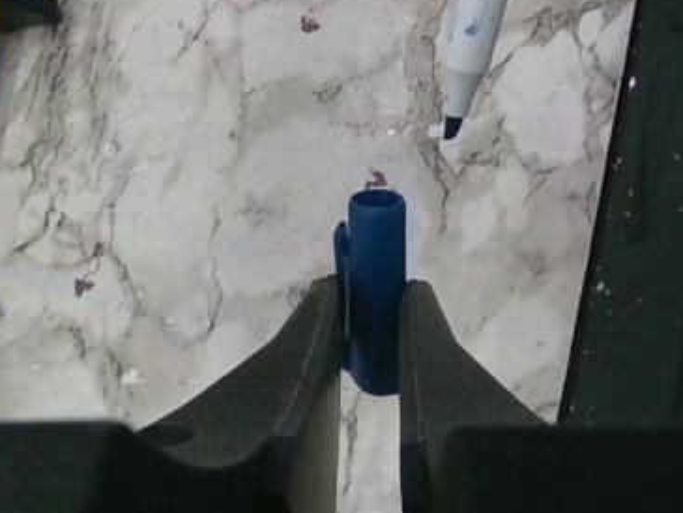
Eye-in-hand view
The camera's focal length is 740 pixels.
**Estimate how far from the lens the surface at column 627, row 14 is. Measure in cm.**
29.9 centimetres

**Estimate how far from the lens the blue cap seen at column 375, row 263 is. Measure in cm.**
13.8 centimetres

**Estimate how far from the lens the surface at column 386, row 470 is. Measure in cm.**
29.8 centimetres

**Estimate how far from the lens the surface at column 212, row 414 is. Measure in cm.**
8.5 centimetres

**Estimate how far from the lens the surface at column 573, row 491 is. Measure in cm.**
3.3 centimetres

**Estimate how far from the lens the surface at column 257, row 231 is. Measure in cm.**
31.9 centimetres

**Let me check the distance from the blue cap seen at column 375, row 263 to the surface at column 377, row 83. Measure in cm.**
19.5 centimetres

